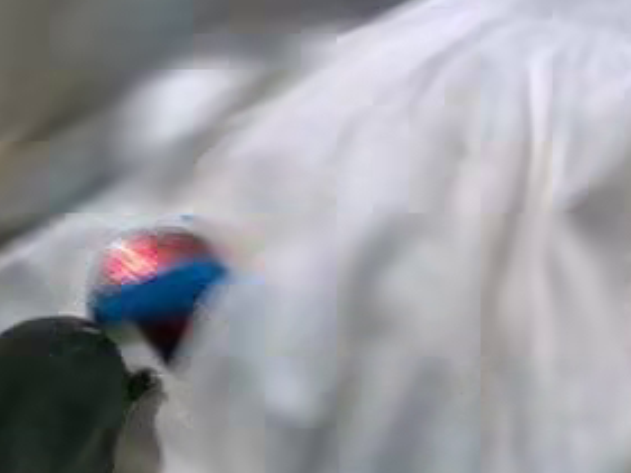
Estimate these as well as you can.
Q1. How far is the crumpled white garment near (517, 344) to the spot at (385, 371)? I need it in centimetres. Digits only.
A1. 1.4

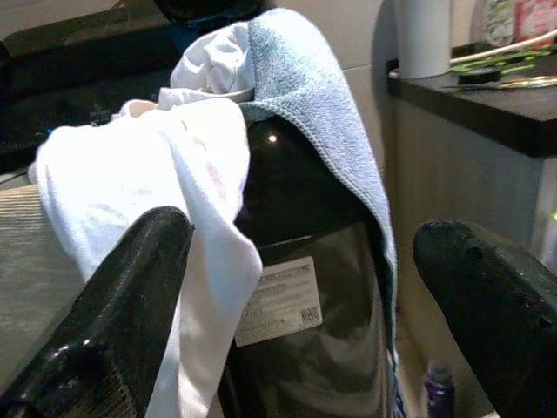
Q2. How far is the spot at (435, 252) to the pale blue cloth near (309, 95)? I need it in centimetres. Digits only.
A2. 12.8

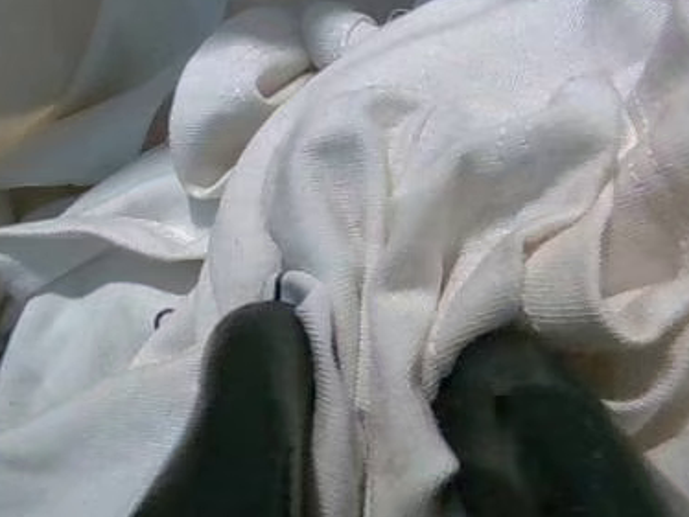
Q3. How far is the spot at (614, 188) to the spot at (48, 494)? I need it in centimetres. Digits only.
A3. 9.8

